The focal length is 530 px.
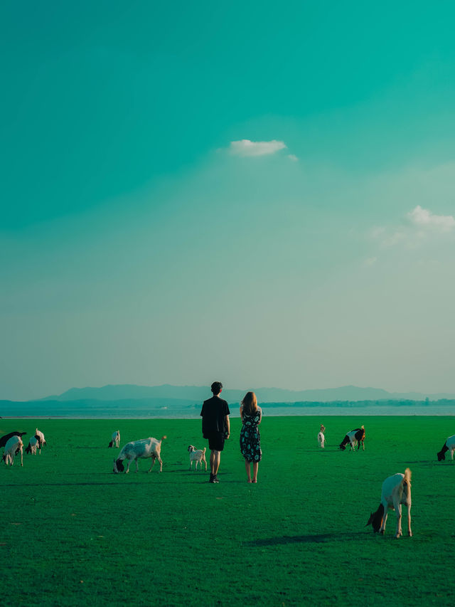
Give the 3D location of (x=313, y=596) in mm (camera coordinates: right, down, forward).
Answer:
(958, 3277, 5973)

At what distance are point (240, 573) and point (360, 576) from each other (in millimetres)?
1485

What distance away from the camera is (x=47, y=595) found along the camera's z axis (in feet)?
19.9

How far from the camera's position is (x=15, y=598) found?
5.94 m

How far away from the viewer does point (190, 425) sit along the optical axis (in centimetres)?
5897

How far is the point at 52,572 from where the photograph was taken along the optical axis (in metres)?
6.85

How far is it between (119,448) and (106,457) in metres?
4.94

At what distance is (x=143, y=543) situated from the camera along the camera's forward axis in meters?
8.20

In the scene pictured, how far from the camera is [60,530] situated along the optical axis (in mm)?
9086

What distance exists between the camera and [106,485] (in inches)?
559

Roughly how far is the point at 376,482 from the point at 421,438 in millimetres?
21308

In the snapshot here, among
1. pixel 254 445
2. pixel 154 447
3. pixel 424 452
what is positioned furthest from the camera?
pixel 424 452

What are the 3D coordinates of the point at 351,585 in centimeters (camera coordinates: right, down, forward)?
(147, 334, 632)

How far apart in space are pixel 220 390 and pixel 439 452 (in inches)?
407

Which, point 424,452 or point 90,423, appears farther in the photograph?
point 90,423

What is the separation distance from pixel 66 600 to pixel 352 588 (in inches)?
128

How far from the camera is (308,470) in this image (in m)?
17.2

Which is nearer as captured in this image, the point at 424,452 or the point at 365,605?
the point at 365,605

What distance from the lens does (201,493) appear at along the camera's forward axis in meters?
12.9

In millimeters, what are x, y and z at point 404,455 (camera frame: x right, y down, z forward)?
(7333, 6315, 22156)

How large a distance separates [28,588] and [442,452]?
17.9 meters

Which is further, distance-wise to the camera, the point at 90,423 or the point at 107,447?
the point at 90,423

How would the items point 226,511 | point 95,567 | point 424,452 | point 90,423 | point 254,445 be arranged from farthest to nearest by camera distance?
point 90,423, point 424,452, point 254,445, point 226,511, point 95,567
